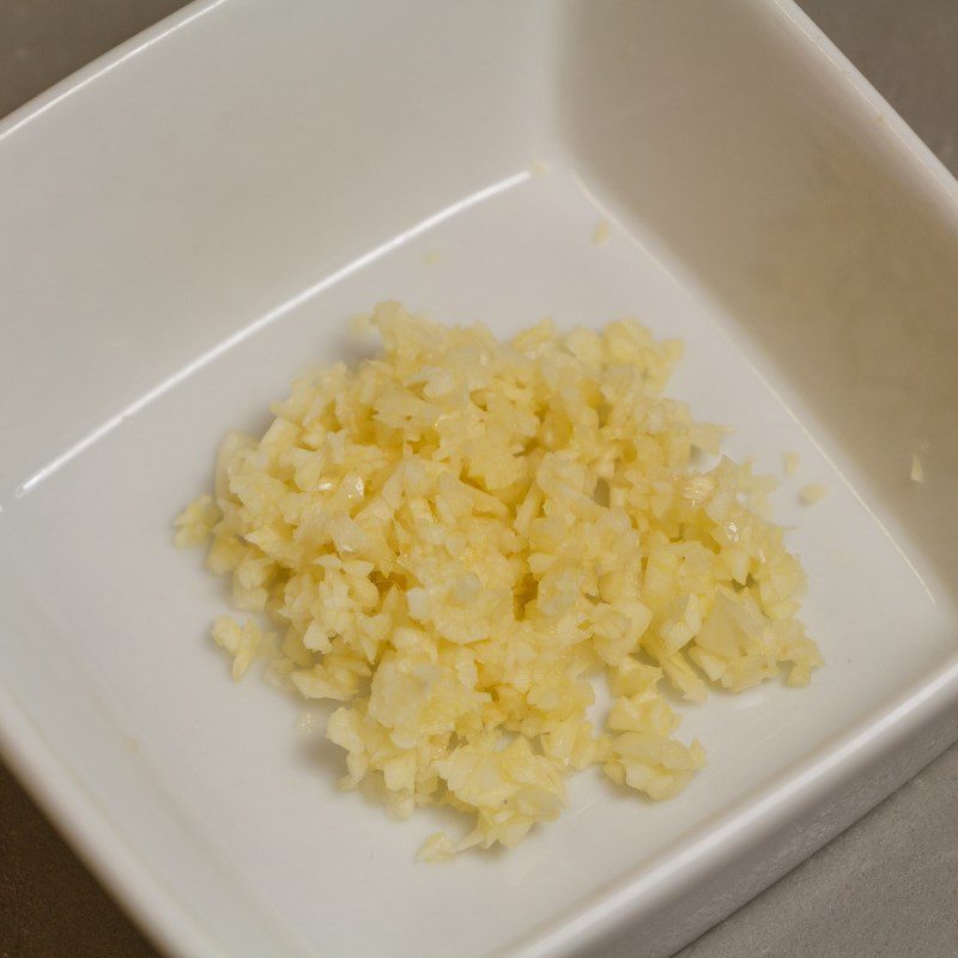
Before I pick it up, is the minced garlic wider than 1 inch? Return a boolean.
True
